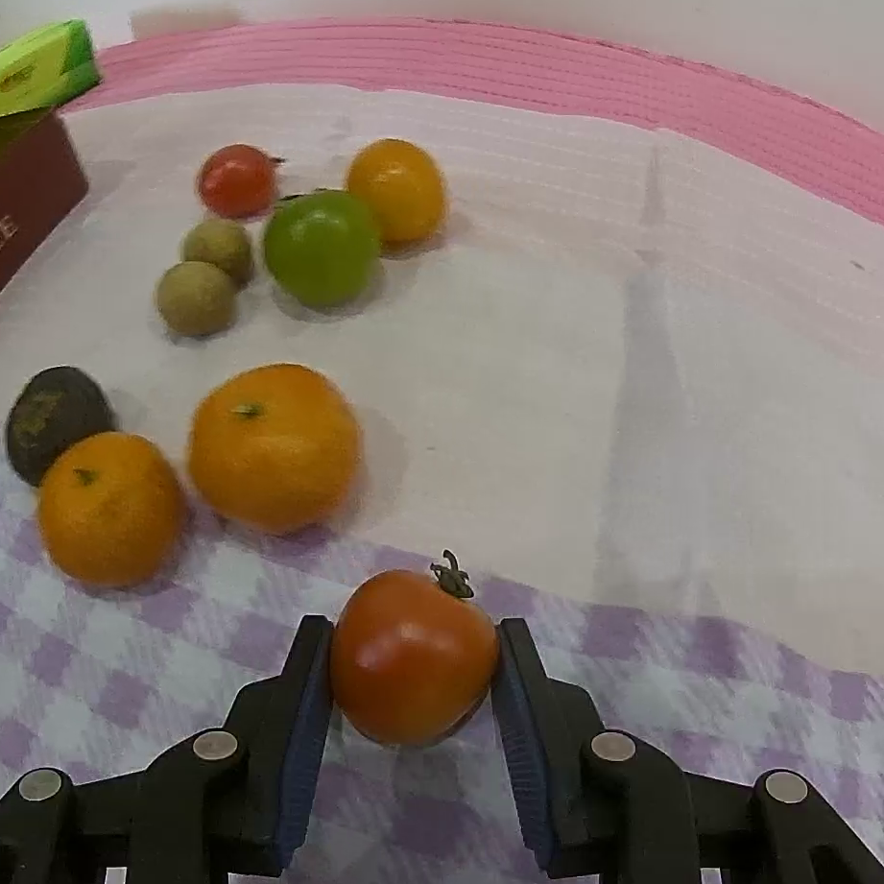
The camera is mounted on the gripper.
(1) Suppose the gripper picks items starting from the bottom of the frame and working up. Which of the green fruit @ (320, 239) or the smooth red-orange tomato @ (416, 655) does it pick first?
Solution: the smooth red-orange tomato
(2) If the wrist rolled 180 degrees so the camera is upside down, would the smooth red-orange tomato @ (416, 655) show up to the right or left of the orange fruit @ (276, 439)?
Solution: left
